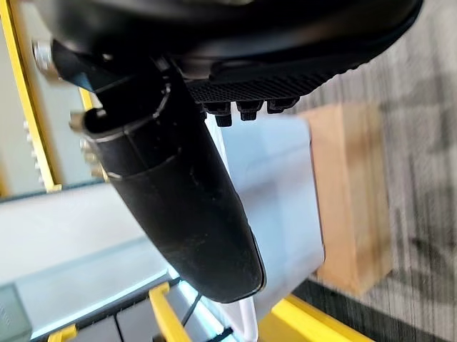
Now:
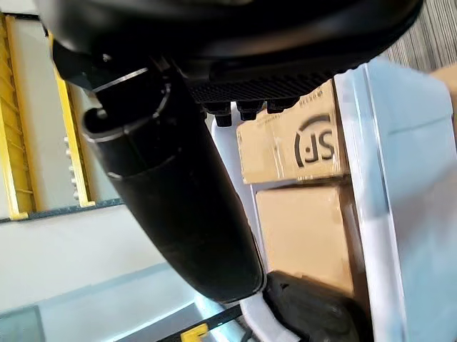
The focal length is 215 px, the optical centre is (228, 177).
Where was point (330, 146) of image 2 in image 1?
hidden
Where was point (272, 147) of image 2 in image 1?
hidden
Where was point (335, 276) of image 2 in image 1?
hidden
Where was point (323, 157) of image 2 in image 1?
hidden
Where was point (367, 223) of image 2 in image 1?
hidden
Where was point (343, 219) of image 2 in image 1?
hidden
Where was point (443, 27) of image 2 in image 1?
hidden
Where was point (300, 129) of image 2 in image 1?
hidden
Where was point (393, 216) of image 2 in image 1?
hidden
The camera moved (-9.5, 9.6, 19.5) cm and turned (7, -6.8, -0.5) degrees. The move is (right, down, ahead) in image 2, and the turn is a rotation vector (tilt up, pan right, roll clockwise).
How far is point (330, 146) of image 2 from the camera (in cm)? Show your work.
Match in image 1: hidden, so can't triangulate
Depth by eye ~ 33.5 cm
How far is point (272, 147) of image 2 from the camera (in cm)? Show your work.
Match in image 1: hidden, so can't triangulate
Depth by eye ~ 45.7 cm
